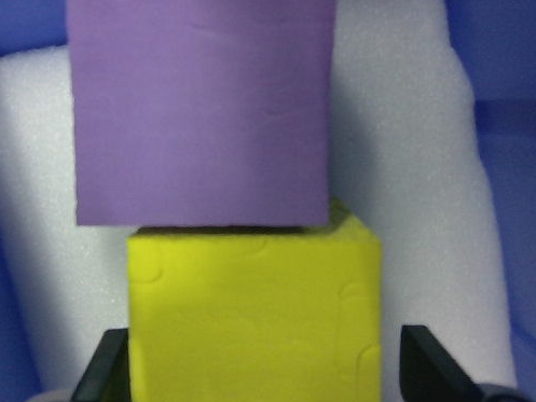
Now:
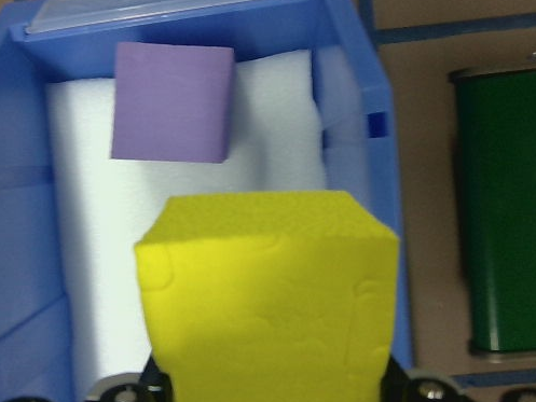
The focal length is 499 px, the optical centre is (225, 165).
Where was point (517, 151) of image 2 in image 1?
out of view
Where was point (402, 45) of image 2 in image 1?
out of view
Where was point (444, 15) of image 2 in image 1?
out of view
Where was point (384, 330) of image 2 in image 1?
moved
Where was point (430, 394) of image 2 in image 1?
on the gripper
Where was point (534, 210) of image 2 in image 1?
out of view
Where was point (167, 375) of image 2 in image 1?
on the gripper
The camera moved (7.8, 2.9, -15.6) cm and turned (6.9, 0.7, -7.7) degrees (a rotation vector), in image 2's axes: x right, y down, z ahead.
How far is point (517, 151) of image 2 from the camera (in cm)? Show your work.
In image 1: out of view, so can't triangulate
Depth by eye ~ 27.9 cm
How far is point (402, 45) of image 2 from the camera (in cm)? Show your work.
In image 1: out of view, so can't triangulate
Depth by eye ~ 35.0 cm
